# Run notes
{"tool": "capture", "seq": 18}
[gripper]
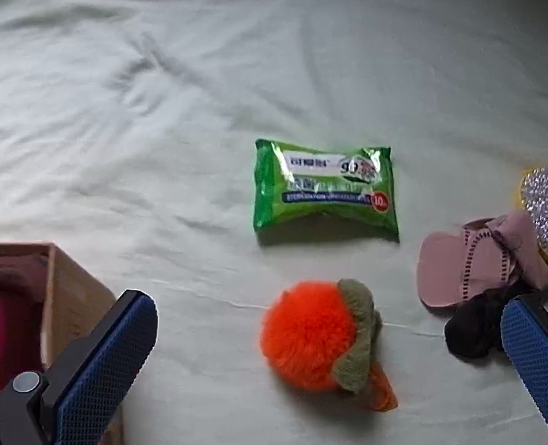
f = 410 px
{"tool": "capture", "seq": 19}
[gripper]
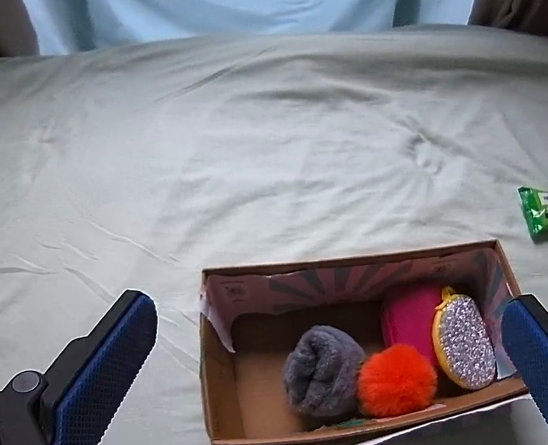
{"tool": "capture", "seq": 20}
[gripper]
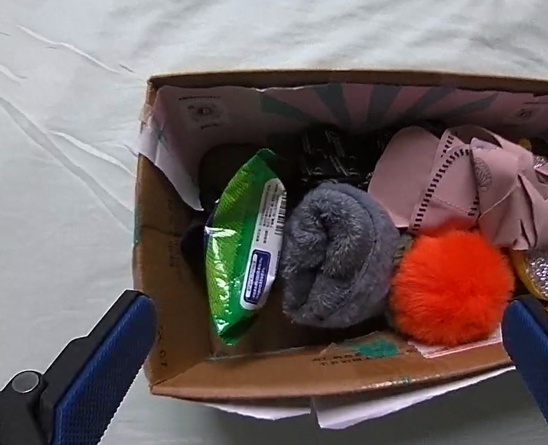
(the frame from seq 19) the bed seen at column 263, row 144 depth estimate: 62.3 centimetres
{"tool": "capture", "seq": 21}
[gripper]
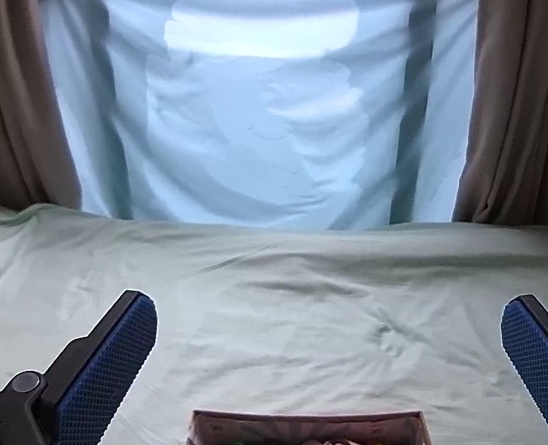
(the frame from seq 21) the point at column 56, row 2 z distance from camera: 97.5 centimetres
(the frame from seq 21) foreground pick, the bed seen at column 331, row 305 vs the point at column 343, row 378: the point at column 343, row 378
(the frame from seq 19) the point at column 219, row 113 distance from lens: 66.4 centimetres
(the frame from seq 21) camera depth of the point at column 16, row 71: 91.0 centimetres
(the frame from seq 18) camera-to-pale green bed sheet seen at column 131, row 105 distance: 38.3 centimetres
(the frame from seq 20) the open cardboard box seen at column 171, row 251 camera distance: 24.0 centimetres
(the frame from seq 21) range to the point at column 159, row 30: 102.5 centimetres
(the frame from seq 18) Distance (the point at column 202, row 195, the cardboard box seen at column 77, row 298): 14.0 centimetres
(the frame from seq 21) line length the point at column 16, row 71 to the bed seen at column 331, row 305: 100.1 centimetres
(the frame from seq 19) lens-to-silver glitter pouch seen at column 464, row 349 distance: 37.3 centimetres
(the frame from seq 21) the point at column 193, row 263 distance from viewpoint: 93.3 centimetres
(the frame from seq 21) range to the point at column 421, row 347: 71.0 centimetres
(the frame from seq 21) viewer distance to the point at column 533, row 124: 80.2 centimetres
